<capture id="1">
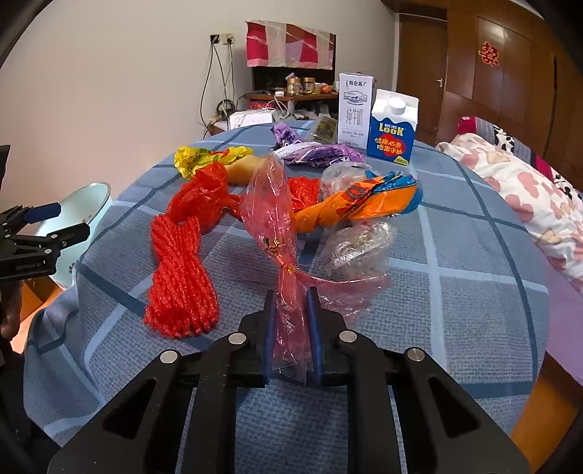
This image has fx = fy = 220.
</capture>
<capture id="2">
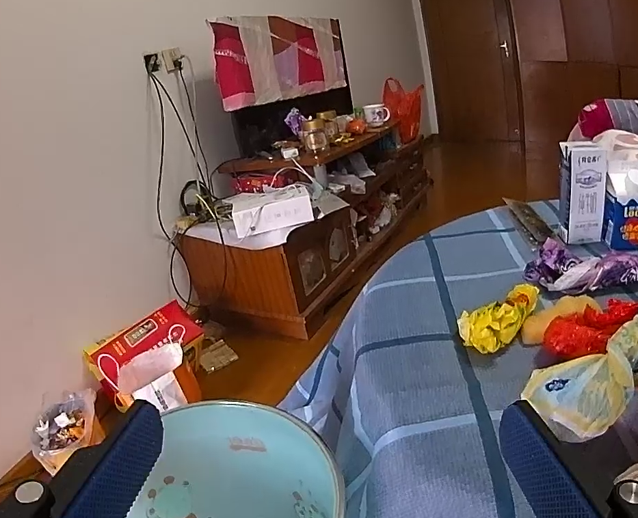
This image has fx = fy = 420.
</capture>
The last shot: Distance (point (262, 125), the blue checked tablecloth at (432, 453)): 1582 millimetres
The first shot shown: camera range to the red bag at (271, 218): 129 millimetres
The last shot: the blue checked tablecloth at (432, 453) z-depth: 253 millimetres
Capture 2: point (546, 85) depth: 2869 millimetres
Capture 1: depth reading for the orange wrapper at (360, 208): 148 millimetres
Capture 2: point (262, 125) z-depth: 1651 millimetres
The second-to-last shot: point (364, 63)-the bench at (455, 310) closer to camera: the bench at (455, 310)
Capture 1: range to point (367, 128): 329 millimetres
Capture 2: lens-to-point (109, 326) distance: 1289 millimetres
